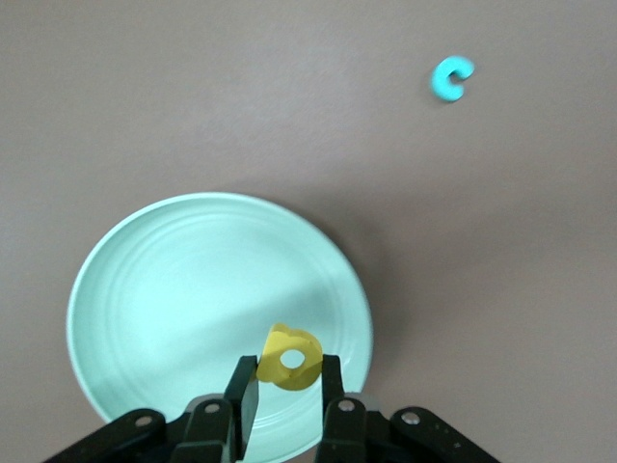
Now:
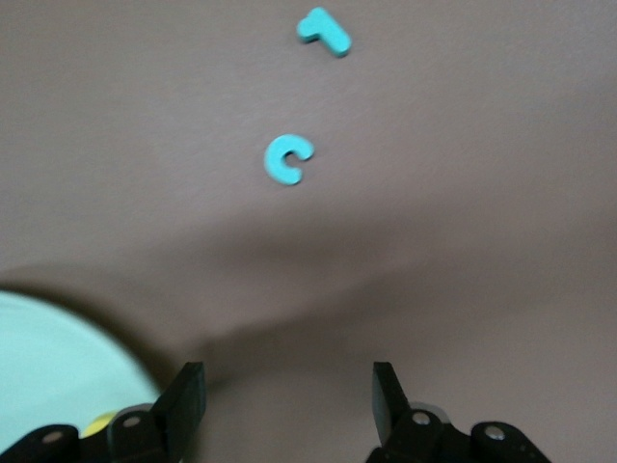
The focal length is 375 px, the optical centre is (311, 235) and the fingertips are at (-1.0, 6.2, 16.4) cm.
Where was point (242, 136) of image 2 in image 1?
[413, 59]
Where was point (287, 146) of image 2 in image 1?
[452, 66]
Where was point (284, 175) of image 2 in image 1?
[449, 92]
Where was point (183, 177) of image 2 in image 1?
[367, 96]
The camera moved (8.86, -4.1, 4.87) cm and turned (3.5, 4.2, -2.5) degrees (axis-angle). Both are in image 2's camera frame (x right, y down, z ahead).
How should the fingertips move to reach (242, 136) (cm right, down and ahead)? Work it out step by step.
In image 1: (413, 59)
Lens distortion: small
Corrected for the turn = (413, 59) rotated by (-3.5, -4.2, 2.5) degrees = (389, 93)
Disparity in x = 389 - 242 = 147 px
Pixels from centre = 389 - 311 = 78 px
Depth = (focal length · move right - pixels from centre · move ahead) / disparity = (375 · 8.86 - 78 · 4.87) / 147 = (3322.5 - 379.86) / 147 = 2942.64 / 147 = 20.0 cm
Right of the camera = (x - centre x) · depth / focal length = (242 - 311) · 20.0 / 375 = -3.7 cm
Down from the camera = (y - centre y) · depth / focal length = (136 - 235) · 20.0 / 375 = -5.3 cm
Offset = (right, down, depth) - fingertips = (-3.7, -5.3, 20.0) - (-1.0, 6.2, 16.4) = (-2.7, -11.5, 3.6) cm
Between the fingers? no
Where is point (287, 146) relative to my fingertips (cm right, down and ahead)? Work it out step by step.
In image 1: (452, 66)
Lens distortion: small
Corrected for the turn = (452, 66) rotated by (-3.5, -4.2, 2.5) degrees = (425, 102)
Disparity in x = 425 - 287 = 138 px
Pixels from centre = 425 - 311 = 114 px
Depth = (focal length · move right - pixels from centre · move ahead) / disparity = (375 · 8.86 - 114 · 4.87) / 138 = (3322.5 - 555.18) / 138 = 2767.32 / 138 = 20.1 cm
Right of the camera = (x - centre x) · depth / focal length = (287 - 311) · 20.1 / 375 = -1.3 cm
Down from the camera = (y - centre y) · depth / focal length = (146 - 235) · 20.1 / 375 = -4.8 cm
Offset = (right, down, depth) - fingertips = (-1.3, -4.8, 20.1) - (-1.0, 6.2, 16.4) = (-0.3, -11.0, 3.7) cm
Between the fingers? no
